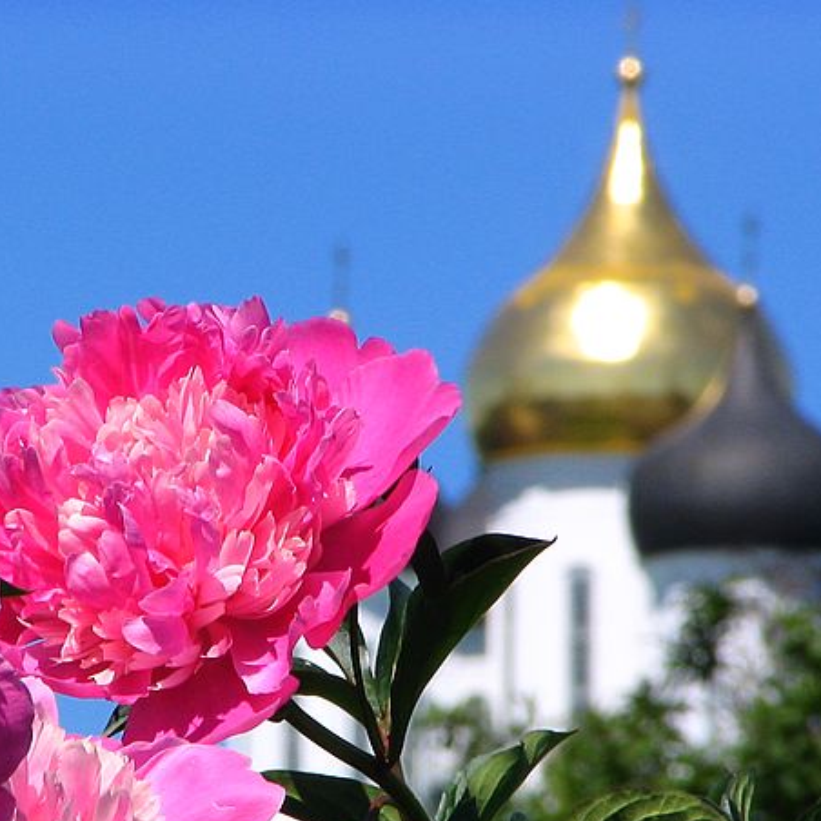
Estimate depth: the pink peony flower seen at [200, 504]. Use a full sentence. Relative to the camera, the pink peony flower seen at [200, 504] sits at a depth of 40.8 inches.
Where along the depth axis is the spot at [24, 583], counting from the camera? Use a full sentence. The distance from the camera to the spot at [24, 583] is 40.9 inches.
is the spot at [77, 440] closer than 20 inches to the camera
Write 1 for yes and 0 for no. 0
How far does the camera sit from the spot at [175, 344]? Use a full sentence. The spot at [175, 344] is at a depth of 41.0 inches.
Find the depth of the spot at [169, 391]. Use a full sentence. As far as I can tell, the spot at [169, 391] is 41.0 inches from the camera.
